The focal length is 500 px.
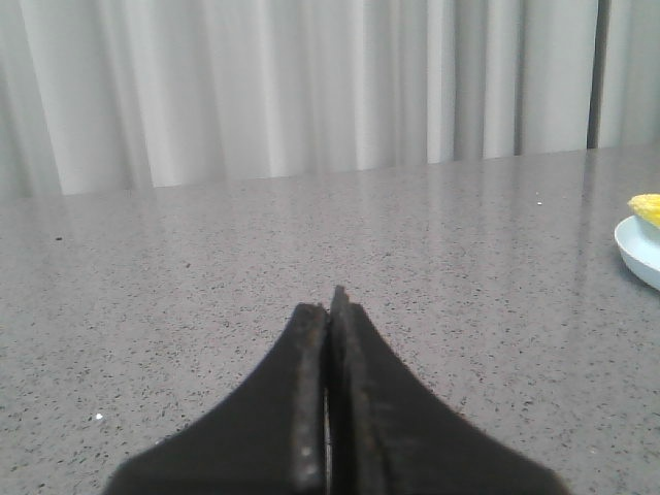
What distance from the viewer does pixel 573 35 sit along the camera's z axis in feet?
2.374

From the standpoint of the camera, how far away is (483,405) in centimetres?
24.8

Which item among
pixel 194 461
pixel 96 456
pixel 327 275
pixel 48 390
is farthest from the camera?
pixel 327 275

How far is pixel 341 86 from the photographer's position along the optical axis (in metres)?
0.722

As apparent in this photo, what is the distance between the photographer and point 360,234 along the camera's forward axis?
0.487 meters

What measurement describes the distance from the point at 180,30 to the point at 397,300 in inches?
20.13

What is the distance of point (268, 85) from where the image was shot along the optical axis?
2.309 feet

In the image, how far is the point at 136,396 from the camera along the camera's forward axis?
276 millimetres

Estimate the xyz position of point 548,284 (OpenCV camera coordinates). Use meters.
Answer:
(0.155, 0.043, 0.363)

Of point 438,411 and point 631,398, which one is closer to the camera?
point 438,411

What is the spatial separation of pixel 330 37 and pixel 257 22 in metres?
0.101

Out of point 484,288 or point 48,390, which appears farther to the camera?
point 484,288

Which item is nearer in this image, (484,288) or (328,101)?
(484,288)

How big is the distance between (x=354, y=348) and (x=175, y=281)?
346mm

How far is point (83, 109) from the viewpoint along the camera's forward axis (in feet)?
2.291

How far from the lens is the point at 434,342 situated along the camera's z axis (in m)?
0.303

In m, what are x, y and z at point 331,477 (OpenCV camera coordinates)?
(0.000, 0.047, 0.095)

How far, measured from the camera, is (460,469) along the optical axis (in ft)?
0.198

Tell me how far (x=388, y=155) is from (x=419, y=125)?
63 mm

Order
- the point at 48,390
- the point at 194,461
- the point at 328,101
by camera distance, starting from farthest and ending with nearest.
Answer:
the point at 328,101 > the point at 48,390 > the point at 194,461

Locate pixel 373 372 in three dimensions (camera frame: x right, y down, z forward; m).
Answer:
(0.007, 0.025, 0.086)

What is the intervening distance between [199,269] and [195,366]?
5.78 inches

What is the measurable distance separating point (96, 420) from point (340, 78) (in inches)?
22.36
